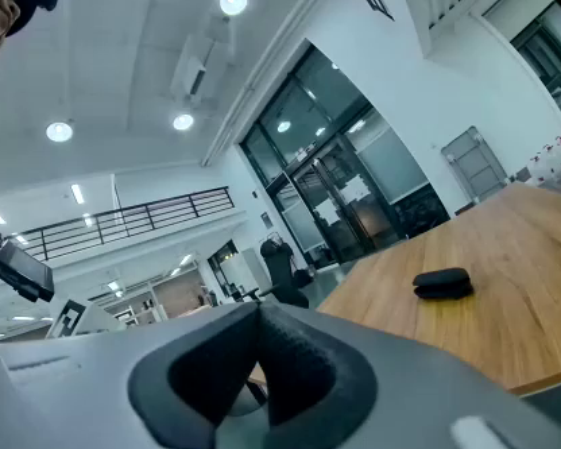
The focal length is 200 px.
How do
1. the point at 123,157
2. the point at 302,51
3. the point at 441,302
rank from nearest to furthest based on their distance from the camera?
the point at 441,302
the point at 302,51
the point at 123,157

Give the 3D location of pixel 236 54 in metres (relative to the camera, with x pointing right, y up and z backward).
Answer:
(-0.918, 3.778, -3.601)

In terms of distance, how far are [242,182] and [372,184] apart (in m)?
3.368

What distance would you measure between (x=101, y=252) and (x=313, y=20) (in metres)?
6.157

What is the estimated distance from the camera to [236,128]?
4917 mm

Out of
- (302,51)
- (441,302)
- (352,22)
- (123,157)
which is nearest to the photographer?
(441,302)

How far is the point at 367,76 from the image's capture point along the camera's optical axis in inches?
107.15

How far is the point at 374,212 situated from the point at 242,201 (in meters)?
3.475

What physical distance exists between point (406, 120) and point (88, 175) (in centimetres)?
702.8

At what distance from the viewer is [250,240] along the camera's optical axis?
5.865 meters

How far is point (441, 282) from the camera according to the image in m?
0.405

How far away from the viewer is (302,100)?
3983mm

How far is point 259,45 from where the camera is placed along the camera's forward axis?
3.400m

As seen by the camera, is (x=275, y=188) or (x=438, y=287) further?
(x=275, y=188)

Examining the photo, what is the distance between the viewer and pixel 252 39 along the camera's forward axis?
342.0 cm

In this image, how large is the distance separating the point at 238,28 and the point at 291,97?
1900 mm

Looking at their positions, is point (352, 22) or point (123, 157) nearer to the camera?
point (352, 22)

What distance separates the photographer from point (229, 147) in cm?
541.2

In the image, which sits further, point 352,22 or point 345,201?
point 345,201

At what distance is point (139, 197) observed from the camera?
452.7 cm

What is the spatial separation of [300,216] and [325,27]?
4.036 meters

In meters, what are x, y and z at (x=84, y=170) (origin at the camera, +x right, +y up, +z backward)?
(-5.015, 1.279, -3.786)

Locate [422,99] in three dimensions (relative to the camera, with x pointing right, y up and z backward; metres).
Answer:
(2.108, 1.746, -2.349)
